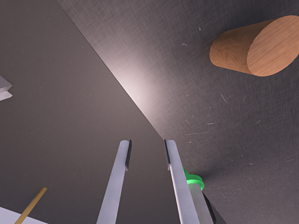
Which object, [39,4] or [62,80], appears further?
[62,80]

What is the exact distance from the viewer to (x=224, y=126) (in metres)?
0.273

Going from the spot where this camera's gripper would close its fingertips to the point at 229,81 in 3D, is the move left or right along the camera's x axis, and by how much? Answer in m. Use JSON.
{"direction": "right", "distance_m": 0.160}

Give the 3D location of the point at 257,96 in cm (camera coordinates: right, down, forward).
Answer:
(23.2, -3.2, 23.5)

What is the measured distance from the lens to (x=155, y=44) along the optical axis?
189 millimetres

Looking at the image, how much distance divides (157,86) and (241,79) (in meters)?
0.165

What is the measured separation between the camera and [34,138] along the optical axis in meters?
1.436

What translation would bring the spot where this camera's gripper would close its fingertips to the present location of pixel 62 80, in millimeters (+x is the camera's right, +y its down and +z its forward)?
(-842, -339, 947)

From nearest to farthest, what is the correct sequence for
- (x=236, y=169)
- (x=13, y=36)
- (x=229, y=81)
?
(x=229, y=81) < (x=236, y=169) < (x=13, y=36)

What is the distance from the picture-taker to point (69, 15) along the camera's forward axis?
0.561 ft

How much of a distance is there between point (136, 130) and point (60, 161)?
4.275 feet

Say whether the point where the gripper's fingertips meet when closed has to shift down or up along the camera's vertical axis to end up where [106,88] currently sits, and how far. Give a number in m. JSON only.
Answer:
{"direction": "up", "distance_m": 0.274}

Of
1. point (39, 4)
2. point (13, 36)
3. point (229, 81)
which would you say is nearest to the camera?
point (229, 81)

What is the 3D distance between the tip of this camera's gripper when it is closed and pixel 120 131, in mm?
1322

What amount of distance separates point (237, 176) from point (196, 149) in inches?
8.31

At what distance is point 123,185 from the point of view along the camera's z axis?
197.8 cm

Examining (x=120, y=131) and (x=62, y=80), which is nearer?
(x=62, y=80)

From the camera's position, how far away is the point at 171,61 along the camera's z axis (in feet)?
0.663

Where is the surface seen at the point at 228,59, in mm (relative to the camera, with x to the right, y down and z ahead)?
(109, -71, 151)

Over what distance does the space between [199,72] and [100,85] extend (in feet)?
3.517

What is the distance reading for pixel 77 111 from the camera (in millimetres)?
1238

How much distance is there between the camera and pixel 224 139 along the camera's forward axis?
0.966 feet

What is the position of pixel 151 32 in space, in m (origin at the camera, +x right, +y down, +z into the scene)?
(0.003, -0.130, 0.181)

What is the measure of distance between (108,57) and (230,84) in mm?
242

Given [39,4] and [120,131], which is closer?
[39,4]

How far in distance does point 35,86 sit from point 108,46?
140.2 centimetres

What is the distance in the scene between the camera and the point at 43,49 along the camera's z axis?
0.942m
